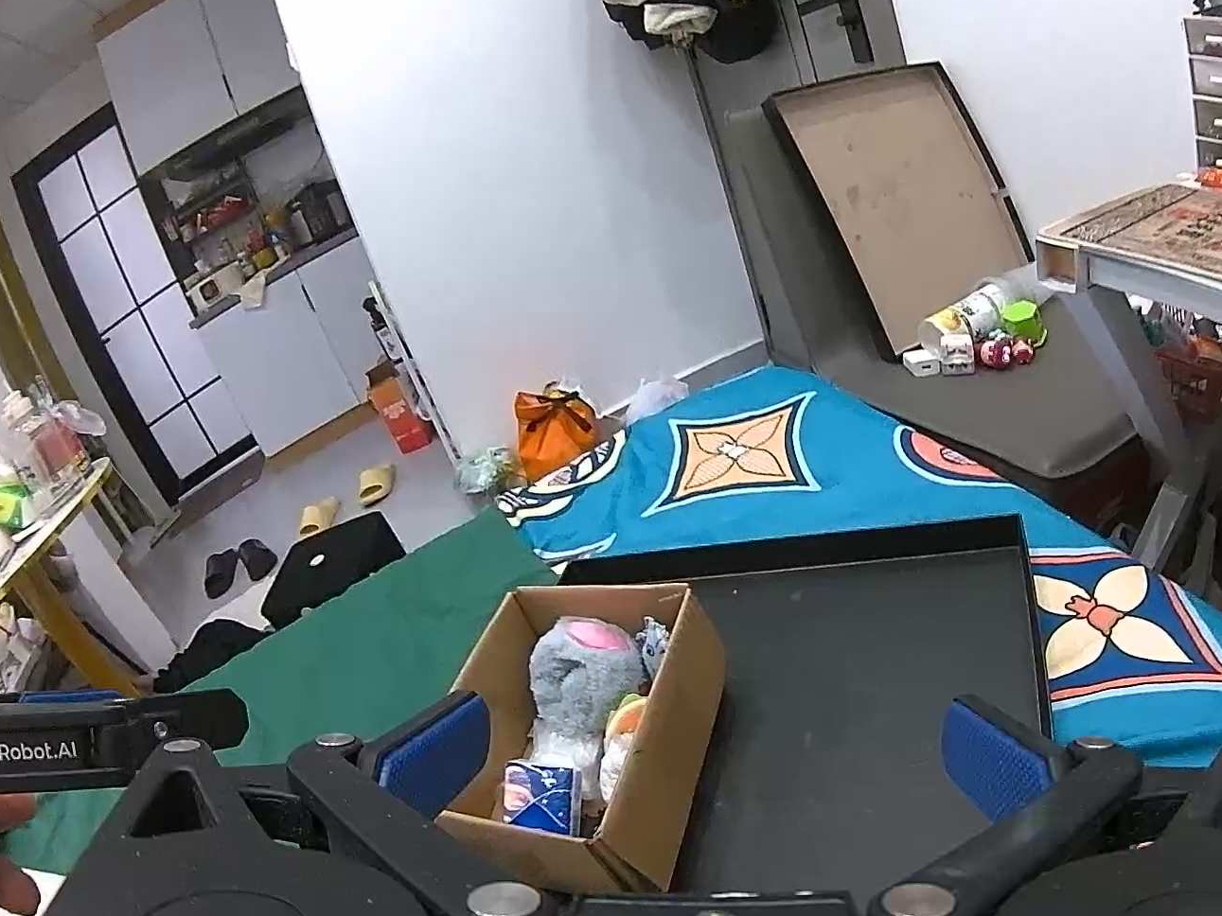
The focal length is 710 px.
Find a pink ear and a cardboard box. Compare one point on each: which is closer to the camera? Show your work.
Pink ear: at (596, 636), depth: about 48.6 cm
Cardboard box: at (633, 849), depth: about 35.6 cm
Depths: 35.6 < 48.6
Closer: cardboard box
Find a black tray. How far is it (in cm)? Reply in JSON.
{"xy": [823, 785], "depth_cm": 43.4}
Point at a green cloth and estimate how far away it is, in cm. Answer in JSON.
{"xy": [360, 665], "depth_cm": 68.0}
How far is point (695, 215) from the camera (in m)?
1.745
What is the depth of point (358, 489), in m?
2.143
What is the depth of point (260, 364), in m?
2.335
